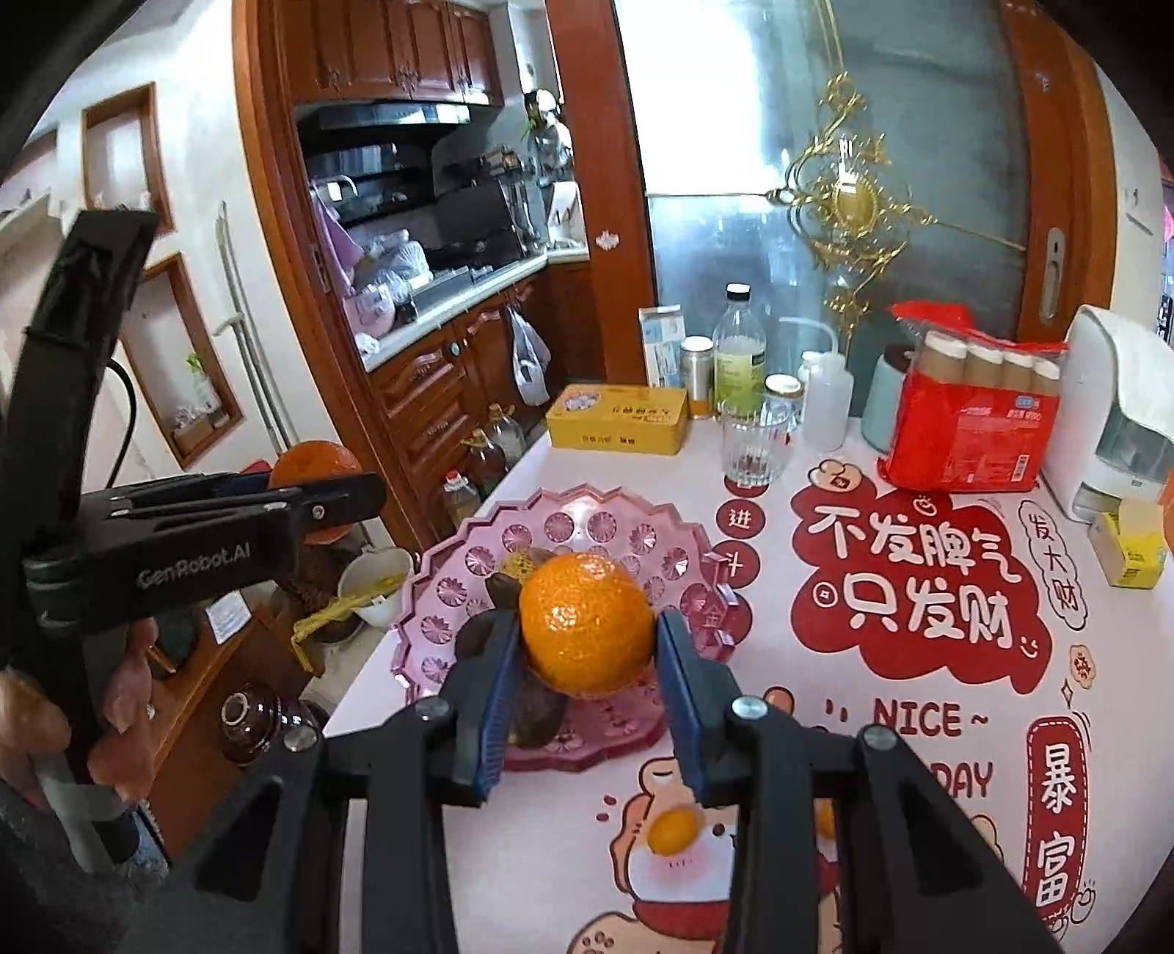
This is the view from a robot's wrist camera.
(1) What would the yellow box located at (588, 415) measure tip to tip?
(A) 190 mm
(B) 295 mm
Solution: A
(2) the yellow box located at (588, 415) vs the bowl located at (368, 568), which is further away
(A) the yellow box
(B) the bowl
Solution: B
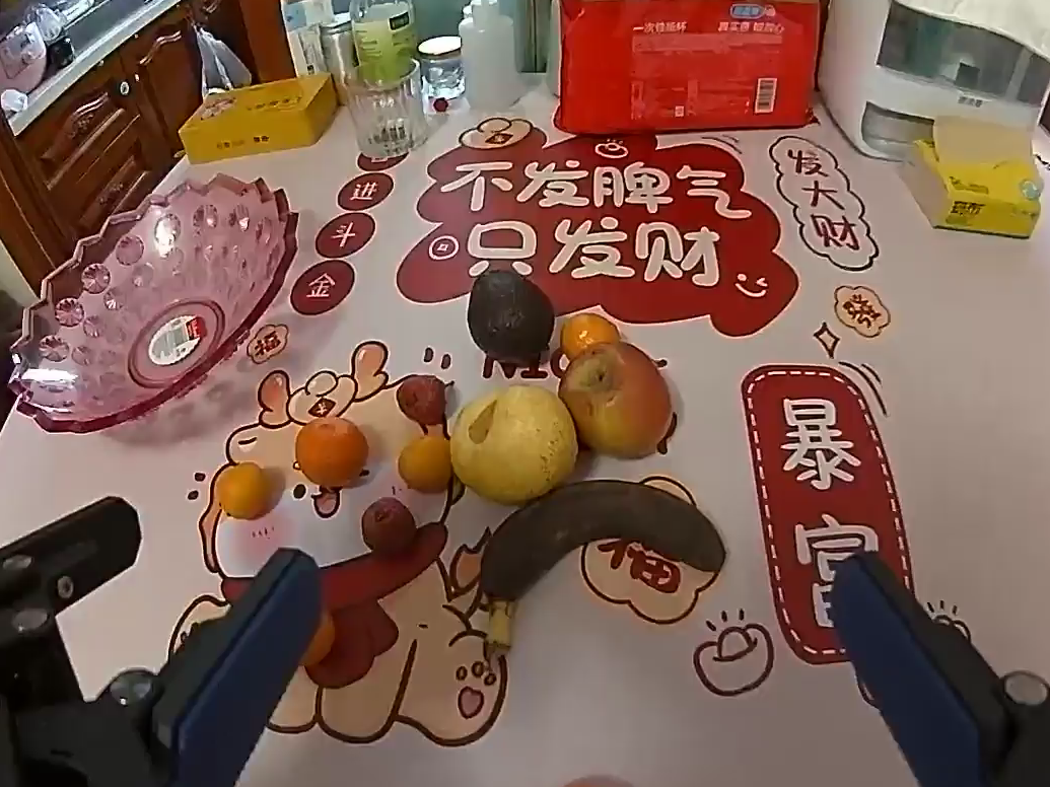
(3) the avocado located at (509, 311) vs the pink plastic fruit bowl located at (154, 297), which is further away
(A) the pink plastic fruit bowl
(B) the avocado
Solution: A
